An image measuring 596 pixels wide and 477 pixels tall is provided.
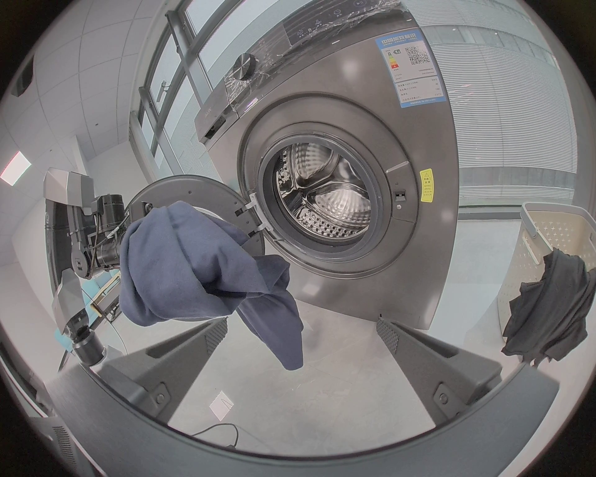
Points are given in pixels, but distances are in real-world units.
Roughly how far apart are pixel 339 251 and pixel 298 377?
0.44 meters

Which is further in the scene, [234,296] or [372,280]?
[372,280]

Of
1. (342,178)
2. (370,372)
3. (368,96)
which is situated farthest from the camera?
(342,178)

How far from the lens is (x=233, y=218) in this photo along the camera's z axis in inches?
17.22

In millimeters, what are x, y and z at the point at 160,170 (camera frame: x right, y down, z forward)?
(-2449, -1218, 2178)

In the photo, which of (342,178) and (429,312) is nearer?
(429,312)

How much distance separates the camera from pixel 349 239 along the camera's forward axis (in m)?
0.44

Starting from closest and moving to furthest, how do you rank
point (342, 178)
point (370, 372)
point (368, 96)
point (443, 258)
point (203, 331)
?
point (203, 331) → point (368, 96) → point (443, 258) → point (370, 372) → point (342, 178)

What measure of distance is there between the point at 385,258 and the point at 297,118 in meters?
0.34

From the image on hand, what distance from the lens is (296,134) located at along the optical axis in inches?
10.73

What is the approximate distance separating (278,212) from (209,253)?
353 mm

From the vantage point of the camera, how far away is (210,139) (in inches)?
15.35

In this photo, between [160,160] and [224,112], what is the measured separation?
9.526 feet

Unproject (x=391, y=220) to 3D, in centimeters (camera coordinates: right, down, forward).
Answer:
(17.7, -3.3, 27.9)

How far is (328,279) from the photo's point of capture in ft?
1.60

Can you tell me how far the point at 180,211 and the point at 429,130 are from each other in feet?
1.13

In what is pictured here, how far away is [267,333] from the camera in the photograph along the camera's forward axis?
301mm

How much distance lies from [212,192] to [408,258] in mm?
495

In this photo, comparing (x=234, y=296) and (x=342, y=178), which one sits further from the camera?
(x=342, y=178)

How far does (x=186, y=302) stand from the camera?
13.2cm

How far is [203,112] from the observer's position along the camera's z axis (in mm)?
340

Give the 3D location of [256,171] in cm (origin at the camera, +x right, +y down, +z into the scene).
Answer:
(-10.6, -17.1, 38.6)

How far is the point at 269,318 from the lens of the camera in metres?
0.30
